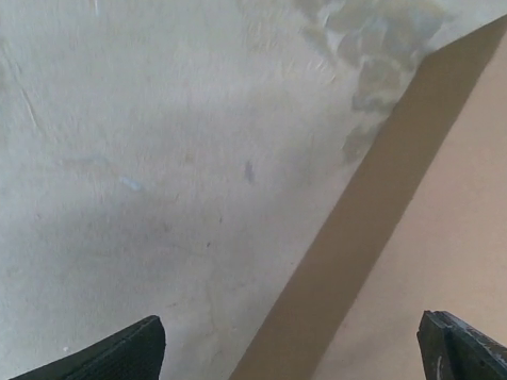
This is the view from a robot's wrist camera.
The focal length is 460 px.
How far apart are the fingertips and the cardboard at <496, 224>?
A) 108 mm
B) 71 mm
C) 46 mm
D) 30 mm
A
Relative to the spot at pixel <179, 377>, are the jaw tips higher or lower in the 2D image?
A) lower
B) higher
B
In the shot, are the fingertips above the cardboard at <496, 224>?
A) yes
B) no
B
